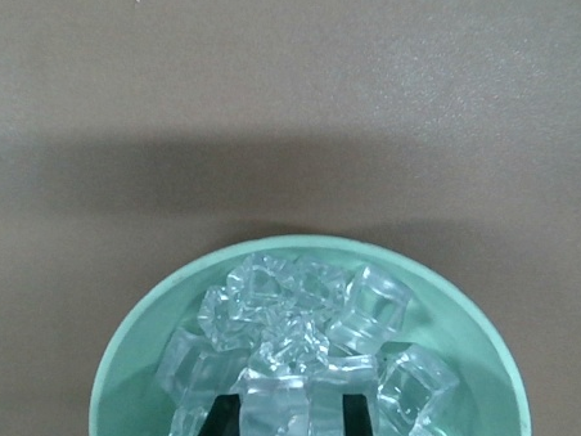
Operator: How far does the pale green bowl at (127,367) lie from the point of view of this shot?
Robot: Around 0.162 m.
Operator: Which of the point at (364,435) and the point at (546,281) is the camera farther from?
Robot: The point at (546,281).
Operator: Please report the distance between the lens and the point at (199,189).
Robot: Around 0.193 m.
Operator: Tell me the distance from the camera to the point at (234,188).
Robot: Around 0.191 m.
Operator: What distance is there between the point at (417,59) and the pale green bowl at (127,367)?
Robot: Around 0.144 m.
